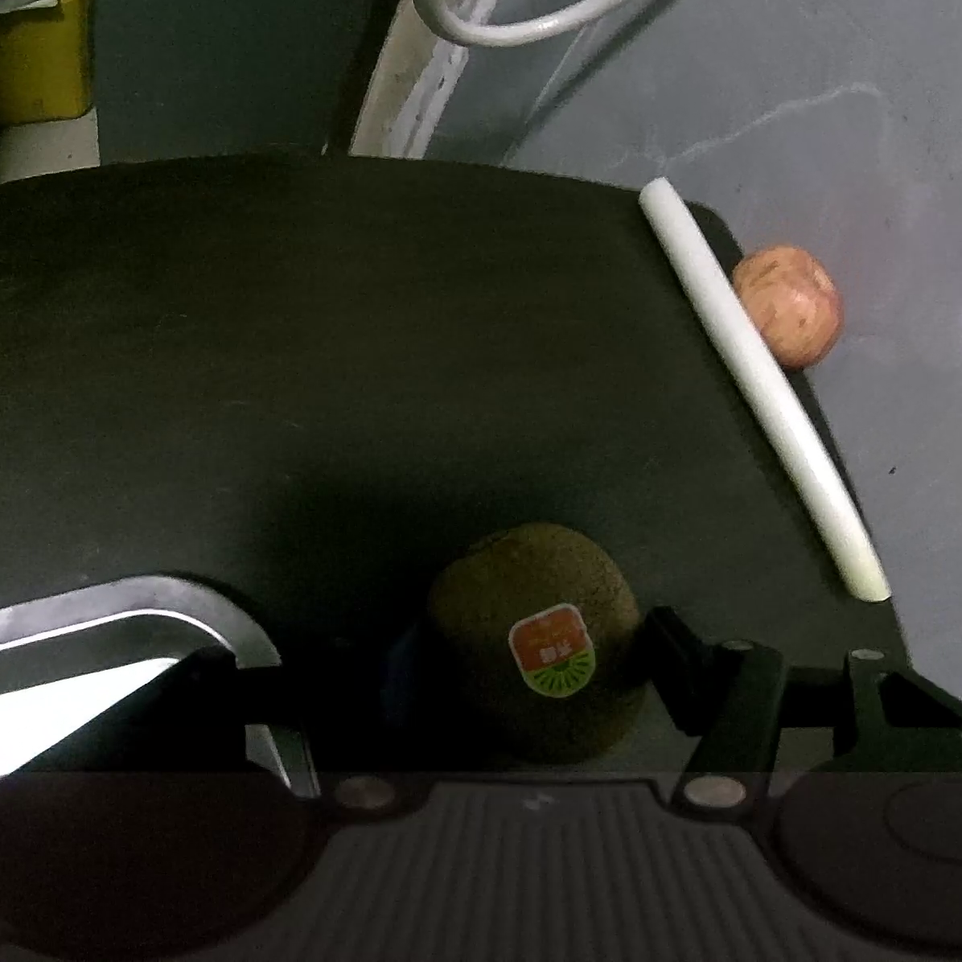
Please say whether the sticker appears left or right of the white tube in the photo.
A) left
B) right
A) left
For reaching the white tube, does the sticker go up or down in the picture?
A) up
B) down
A) up
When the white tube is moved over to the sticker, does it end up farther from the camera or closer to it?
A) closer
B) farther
A) closer
